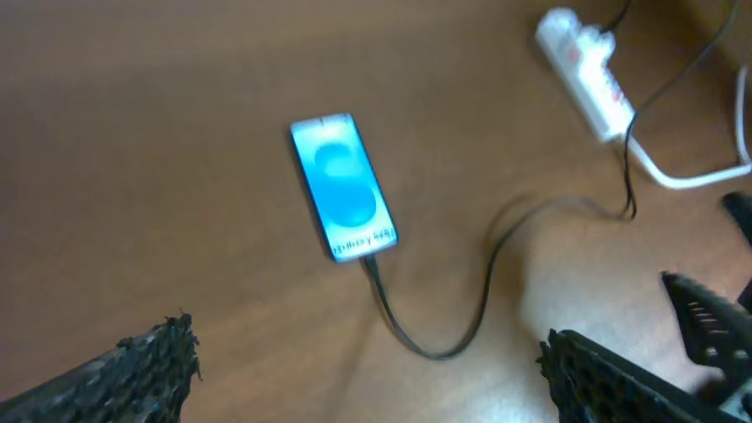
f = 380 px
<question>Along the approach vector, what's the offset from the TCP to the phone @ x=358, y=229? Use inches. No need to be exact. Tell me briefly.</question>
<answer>11 inches ahead.</answer>
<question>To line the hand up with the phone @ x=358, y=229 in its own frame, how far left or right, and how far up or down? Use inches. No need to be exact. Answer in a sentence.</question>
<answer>Move 1 inch to the left and 5 inches down.</answer>
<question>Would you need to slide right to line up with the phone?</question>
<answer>No.</answer>
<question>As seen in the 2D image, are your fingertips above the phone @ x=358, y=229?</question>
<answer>No.</answer>
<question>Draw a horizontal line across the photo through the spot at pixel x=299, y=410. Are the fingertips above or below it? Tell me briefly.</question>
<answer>The fingertips appear above the spot at pixel x=299, y=410 in the photo.</answer>
